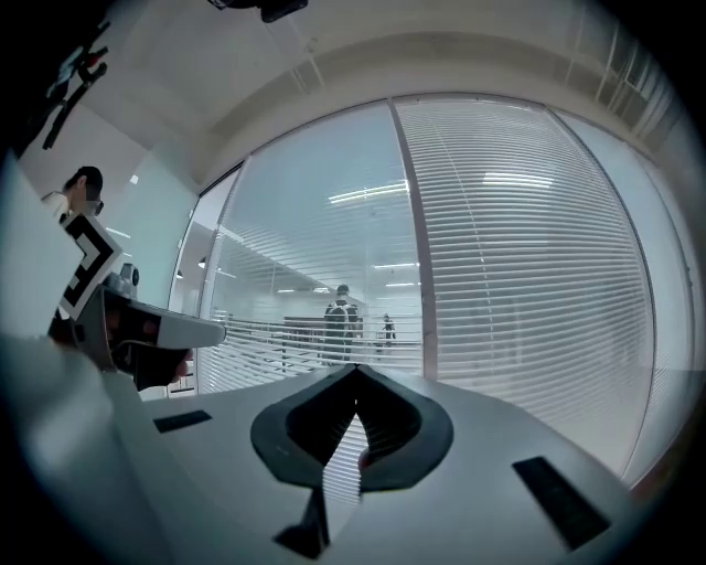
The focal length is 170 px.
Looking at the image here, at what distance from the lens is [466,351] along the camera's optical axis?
0.31 meters

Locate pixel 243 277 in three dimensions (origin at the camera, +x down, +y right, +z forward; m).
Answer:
(-0.009, -0.434, 0.585)

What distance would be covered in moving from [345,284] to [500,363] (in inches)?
16.88

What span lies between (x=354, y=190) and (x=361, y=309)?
38.2 cm

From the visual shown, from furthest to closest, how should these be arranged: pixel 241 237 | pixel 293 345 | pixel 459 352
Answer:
pixel 241 237 > pixel 293 345 > pixel 459 352

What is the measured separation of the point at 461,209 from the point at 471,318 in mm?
285

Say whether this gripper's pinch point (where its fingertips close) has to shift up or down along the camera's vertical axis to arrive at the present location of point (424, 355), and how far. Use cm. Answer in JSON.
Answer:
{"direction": "down", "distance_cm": 11.6}

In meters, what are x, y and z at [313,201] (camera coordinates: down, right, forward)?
(-0.279, -0.142, 0.553)

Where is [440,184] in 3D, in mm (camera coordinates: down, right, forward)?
(-278, 254, 417)

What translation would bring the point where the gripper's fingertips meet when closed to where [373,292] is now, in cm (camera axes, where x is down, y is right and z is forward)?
(-1.9, 5.7, 31.4)

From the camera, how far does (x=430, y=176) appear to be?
0.43 meters

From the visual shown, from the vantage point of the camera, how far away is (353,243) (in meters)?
0.47

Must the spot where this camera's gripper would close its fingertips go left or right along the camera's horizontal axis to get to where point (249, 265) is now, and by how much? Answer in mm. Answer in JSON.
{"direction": "left", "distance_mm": 397}

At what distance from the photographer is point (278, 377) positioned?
0.45m

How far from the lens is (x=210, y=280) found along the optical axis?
66.2cm

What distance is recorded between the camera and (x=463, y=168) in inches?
15.97

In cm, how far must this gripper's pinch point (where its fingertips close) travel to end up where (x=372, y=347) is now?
30.5

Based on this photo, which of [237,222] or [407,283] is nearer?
[407,283]

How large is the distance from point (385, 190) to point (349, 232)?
17.6 centimetres

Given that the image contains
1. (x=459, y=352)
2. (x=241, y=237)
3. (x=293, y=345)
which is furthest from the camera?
(x=241, y=237)

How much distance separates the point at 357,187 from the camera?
0.51 metres

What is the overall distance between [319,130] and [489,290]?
98.3cm

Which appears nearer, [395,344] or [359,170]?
[395,344]

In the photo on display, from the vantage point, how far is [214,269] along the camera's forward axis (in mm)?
664

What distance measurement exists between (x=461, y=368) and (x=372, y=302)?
0.26 meters

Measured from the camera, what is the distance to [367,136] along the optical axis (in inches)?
21.96

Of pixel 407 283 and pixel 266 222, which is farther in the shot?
pixel 266 222
